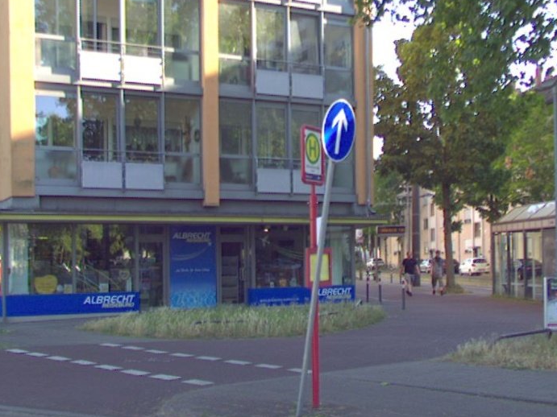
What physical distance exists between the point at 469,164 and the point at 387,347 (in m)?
17.6

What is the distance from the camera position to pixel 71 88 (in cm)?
2038

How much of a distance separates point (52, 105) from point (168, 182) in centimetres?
383

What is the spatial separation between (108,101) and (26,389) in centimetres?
1293

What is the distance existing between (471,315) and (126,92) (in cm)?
1074

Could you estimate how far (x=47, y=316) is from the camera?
2063 cm

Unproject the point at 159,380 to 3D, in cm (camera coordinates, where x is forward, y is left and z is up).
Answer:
(1121, 169, -237)

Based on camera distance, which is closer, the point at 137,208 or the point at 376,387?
the point at 376,387

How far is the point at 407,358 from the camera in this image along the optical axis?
13380 millimetres

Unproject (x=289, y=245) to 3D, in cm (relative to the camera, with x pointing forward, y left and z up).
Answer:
(2834, -36, -128)

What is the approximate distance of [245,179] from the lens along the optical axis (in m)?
22.9

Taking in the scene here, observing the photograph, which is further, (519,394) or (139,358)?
(139,358)

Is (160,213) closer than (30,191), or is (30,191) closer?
(30,191)

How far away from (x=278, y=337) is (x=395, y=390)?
714cm

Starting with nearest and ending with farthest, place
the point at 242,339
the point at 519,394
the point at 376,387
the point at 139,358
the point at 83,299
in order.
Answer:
the point at 519,394
the point at 376,387
the point at 139,358
the point at 242,339
the point at 83,299

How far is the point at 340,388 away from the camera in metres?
10.5

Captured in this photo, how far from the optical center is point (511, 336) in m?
16.0

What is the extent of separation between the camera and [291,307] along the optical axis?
19.7m

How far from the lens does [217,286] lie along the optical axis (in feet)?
76.9

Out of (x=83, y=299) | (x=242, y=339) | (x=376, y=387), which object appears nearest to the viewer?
(x=376, y=387)

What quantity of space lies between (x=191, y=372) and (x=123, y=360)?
170cm

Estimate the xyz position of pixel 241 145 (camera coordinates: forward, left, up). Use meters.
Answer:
(24.25, 1.14, 1.84)

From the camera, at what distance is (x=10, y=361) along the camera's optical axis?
1331cm
